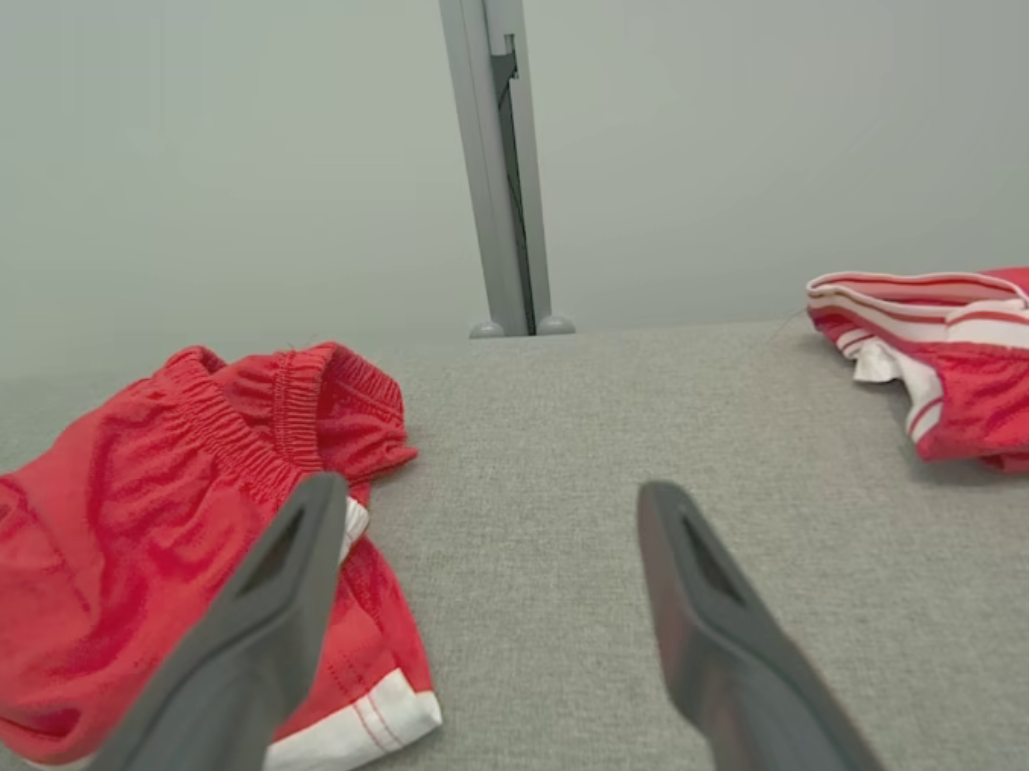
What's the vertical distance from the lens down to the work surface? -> 8.0 inches.
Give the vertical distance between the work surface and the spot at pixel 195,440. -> 2.5 inches.
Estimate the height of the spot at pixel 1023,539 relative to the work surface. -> 0.0 inches.
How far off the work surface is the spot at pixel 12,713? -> 1.4 inches.
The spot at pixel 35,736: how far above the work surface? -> 1.1 inches.
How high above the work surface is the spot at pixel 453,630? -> 0.0 inches.
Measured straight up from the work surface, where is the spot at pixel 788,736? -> 5.4 inches.
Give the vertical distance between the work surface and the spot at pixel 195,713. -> 5.8 inches.
